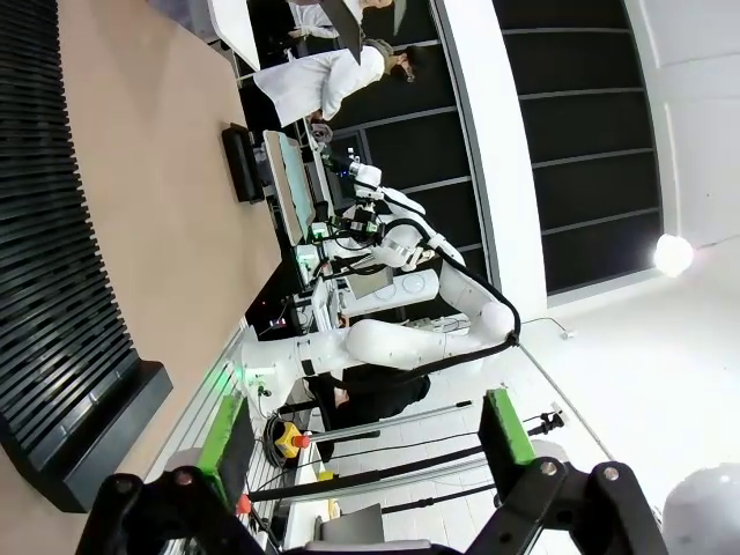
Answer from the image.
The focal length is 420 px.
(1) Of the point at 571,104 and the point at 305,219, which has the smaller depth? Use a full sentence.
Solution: Looking at the point at 571,104 and the point at 305,219, the camera sits closer to the point at 305,219.
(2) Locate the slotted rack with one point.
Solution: 46,266
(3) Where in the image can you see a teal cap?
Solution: I don't see a teal cap.
